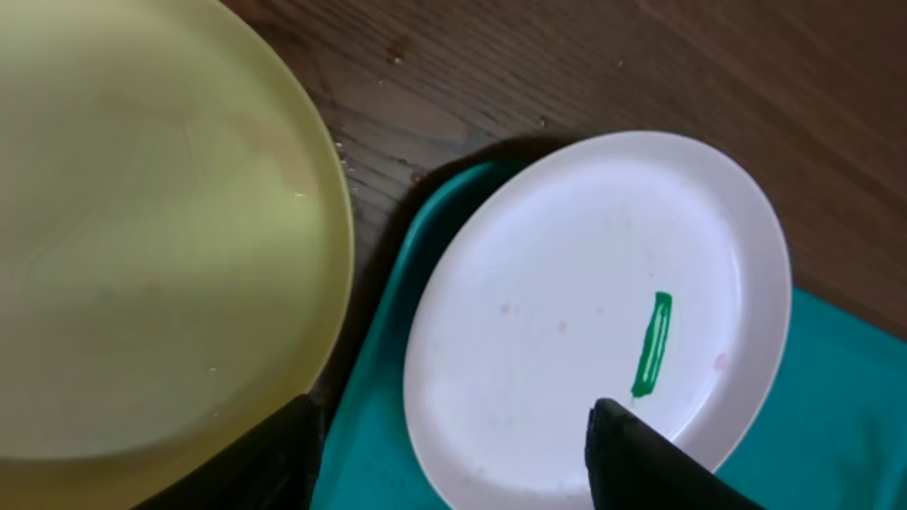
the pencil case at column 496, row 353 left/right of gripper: Not in frame
the white plate at column 567, row 299 left-right relation to gripper: right
yellow plate position in the image: column 143, row 241
